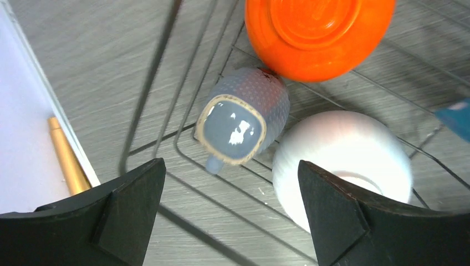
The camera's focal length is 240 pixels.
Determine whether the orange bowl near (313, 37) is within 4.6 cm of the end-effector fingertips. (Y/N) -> N
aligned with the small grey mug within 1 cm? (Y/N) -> N
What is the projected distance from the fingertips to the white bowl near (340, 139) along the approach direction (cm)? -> About 2.7 cm
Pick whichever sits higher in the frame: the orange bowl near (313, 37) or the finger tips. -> The orange bowl near (313, 37)
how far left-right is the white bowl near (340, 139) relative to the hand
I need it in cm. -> 8.1 cm right
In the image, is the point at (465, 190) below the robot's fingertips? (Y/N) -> Y
